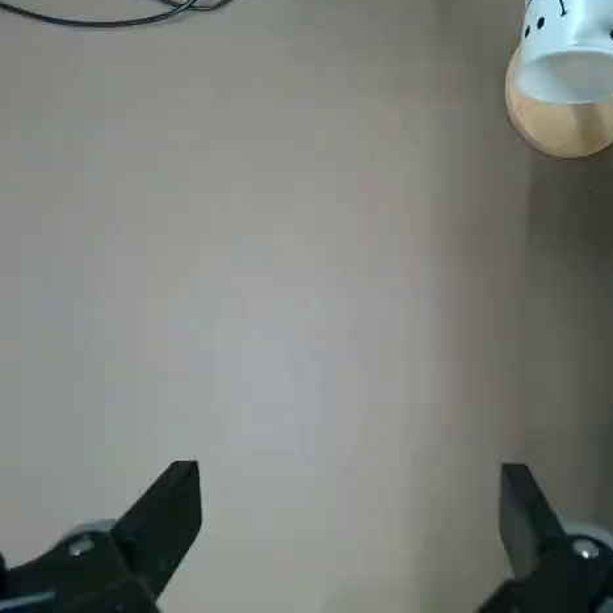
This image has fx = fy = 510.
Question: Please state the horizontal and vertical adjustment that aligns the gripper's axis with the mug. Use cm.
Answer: right: 15.1 and up: 22.3

